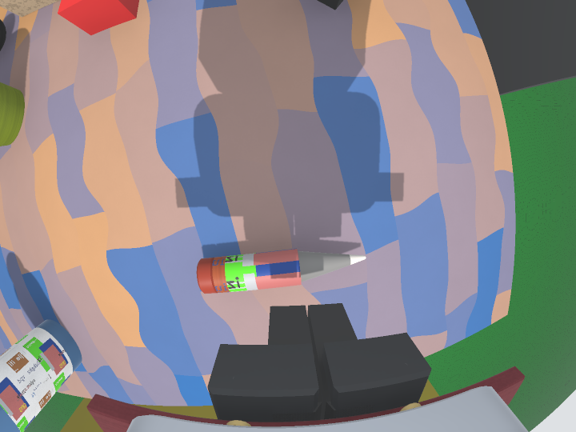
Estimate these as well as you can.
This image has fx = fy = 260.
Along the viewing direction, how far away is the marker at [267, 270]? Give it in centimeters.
12.1 cm

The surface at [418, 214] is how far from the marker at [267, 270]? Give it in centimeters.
9.0 cm

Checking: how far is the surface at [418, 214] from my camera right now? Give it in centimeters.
13.8 cm

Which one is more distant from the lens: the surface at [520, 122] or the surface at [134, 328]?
the surface at [520, 122]

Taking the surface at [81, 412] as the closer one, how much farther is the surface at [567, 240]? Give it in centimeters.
76.7 cm

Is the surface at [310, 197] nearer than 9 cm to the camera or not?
nope

